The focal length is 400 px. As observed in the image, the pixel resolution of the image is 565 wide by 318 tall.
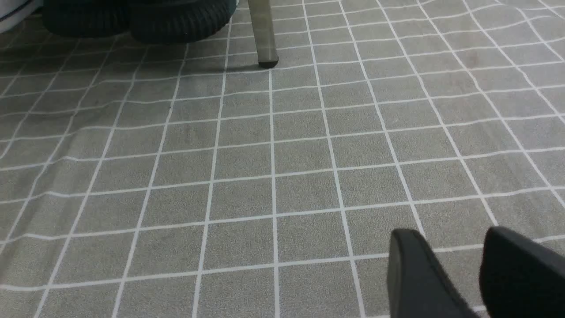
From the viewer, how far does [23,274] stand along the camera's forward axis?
0.885ft

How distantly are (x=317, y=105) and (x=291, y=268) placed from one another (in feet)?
0.56

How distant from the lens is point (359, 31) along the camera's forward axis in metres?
0.46

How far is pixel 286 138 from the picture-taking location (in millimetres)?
342

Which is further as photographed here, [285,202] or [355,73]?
[355,73]

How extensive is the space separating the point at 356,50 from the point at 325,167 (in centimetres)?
18.0

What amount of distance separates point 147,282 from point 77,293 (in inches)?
1.78

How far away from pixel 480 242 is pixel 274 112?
0.20m

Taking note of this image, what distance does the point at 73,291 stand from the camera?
0.26m

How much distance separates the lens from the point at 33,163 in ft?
1.15

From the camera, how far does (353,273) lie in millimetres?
245

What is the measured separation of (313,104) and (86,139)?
8.29 inches

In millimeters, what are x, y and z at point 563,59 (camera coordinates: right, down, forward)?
(270, -99, 383)

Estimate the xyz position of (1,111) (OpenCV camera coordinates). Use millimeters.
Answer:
(-294, -54, 418)

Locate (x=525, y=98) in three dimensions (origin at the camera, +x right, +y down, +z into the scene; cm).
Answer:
(21.0, -5.5, 34.7)

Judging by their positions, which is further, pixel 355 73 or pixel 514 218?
pixel 355 73

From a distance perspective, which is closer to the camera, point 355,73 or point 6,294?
point 6,294

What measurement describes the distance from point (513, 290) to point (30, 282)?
0.922 feet

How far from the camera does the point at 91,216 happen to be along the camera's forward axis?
30.1 centimetres

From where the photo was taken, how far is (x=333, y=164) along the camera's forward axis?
0.31m

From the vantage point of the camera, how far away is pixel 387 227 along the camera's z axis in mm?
266
